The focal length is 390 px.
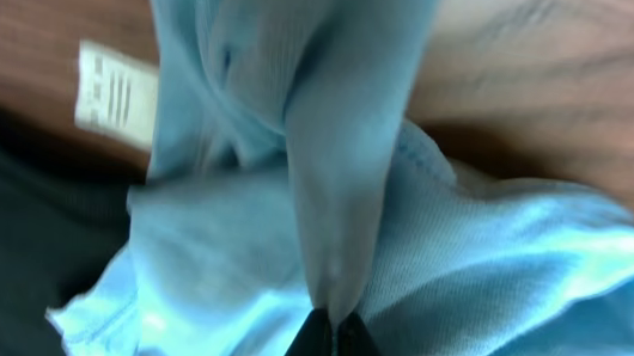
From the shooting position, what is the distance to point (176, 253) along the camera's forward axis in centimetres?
13.2

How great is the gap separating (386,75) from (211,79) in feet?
0.15

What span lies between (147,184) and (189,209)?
1.9cm

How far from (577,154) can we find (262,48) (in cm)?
9.7

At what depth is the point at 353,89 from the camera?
9.8cm

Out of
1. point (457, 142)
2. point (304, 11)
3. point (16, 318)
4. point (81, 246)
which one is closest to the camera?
point (304, 11)

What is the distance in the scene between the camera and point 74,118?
12.6cm

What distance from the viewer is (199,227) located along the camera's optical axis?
0.13 m

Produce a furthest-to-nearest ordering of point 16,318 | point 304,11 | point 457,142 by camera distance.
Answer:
point 16,318, point 457,142, point 304,11

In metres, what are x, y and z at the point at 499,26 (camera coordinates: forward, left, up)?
(0.098, -0.047, 0.039)

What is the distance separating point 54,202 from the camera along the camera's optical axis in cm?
13.2

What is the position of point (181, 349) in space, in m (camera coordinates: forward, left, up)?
(0.157, 0.055, -0.070)

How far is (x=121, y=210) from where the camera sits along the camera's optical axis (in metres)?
0.13

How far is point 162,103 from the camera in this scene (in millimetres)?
118

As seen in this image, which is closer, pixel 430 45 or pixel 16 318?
pixel 430 45

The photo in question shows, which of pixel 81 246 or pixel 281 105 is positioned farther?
pixel 81 246

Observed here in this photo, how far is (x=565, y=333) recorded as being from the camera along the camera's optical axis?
0.12 metres

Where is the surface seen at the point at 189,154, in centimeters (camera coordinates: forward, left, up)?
(12.4, 4.0, 0.7)

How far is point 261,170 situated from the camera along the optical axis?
0.12 meters

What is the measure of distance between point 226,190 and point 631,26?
0.12m

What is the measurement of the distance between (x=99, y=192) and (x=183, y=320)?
56mm

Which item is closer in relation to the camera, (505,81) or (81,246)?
(505,81)

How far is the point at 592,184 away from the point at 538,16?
0.06 metres
